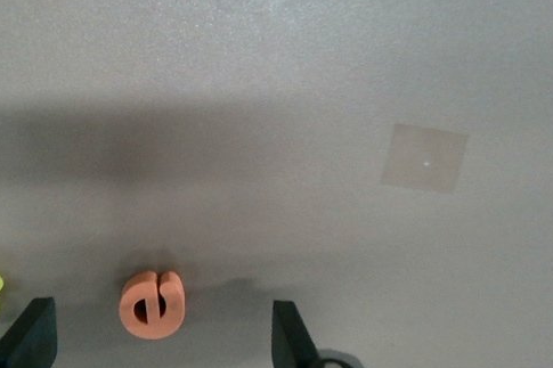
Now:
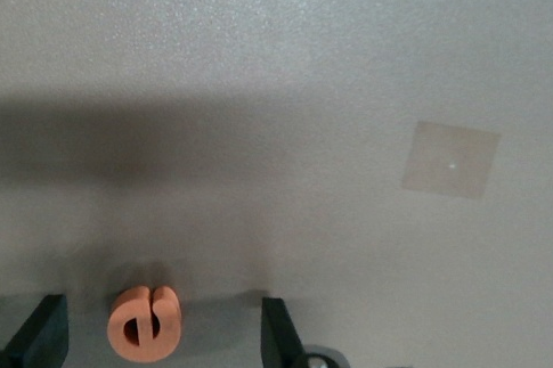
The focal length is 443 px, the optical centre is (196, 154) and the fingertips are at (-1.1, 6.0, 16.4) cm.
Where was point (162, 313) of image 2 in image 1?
[168, 295]
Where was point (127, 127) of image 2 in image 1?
[136, 129]
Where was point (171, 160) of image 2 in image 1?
[175, 158]
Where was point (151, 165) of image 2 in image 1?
[157, 164]
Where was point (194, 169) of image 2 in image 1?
[196, 167]
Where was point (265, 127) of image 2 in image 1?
[258, 129]
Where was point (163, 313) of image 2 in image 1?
[169, 295]
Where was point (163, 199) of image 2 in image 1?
[168, 194]
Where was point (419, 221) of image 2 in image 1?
[397, 213]
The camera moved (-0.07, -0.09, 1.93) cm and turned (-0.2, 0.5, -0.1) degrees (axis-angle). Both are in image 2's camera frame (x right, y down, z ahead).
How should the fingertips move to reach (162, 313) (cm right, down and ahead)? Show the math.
In image 1: (168, 295)
Lens distortion: small
Without the rotation = (168, 295) rotated by (0.2, -0.5, 0.1) degrees = (164, 293)
Disparity in y = 293 - 313 = -20 px
Pixels from centre = 293 - 154 = 139 px
Depth = (focal length · move down - pixels from centre · move ahead) / disparity = (443 · (-0.09) - 139 · 1.93) / (-20) = (-39.87 - 268.27) / (-20) = -308.14 / (-20) = 15.4 cm
Right of the camera = (x - centre x) · depth / focal length = (162 - 196) · 15.4 / 443 = -1.2 cm
Down from the camera = (y - centre y) · depth / focal length = (313 - 154) · 15.4 / 443 = 5.5 cm
Offset = (right, down, depth) - fingertips = (-1.2, 5.5, 15.4) - (-1.1, 6.0, 16.4) = (-0.1, -0.5, -1.0) cm
If I closed now, would that point be between the fingertips? yes
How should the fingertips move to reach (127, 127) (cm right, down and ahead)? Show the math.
In image 1: (136, 129)
Lens distortion: small
Without the rotation = (136, 129) rotated by (0.2, -0.5, 0.1) degrees = (132, 127)
Disparity in x = 132 - 127 = 5 px, too small to triangulate
Depth ≈ 14.5 cm
Right of the camera = (x - centre x) · depth / focal length = (127 - 196) · 14.5 / 443 = -2.3 cm
Down from the camera = (y - centre y) · depth / focal length = (127 - 154) · 14.5 / 443 = -0.9 cm
Offset = (right, down, depth) - fingertips = (-2.3, -0.9, 14.5) - (-1.1, 6.0, 16.4) = (-1.2, -6.9, -1.9) cm
If I closed now, would that point be between the fingertips? no
